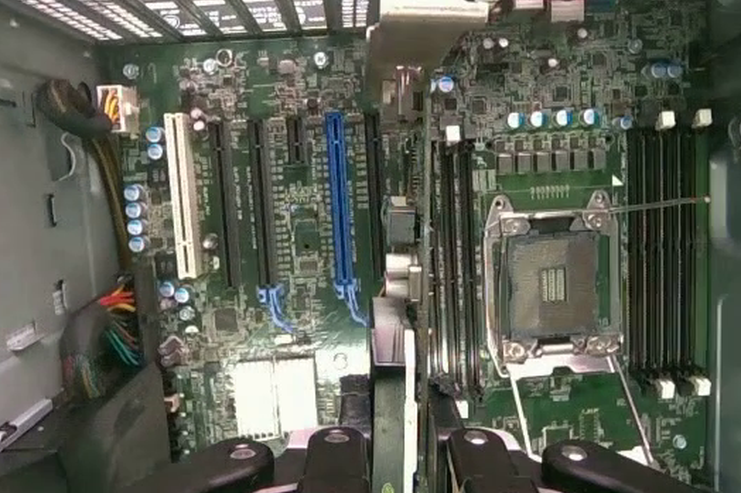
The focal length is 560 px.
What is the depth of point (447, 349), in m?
0.309
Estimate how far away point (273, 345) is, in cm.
30.7
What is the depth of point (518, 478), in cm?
9.4
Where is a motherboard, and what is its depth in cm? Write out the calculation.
Pixel: (489, 246)
Endpoints: (157, 310), (706, 237)
Size in the image = √((706 − 157)² + (310 − 237)²) = 554 px
Real size ≈ 30.5 cm
Depth = focal length × real size / size in the image = 560 × 30.5 / 554 = 30.8 cm
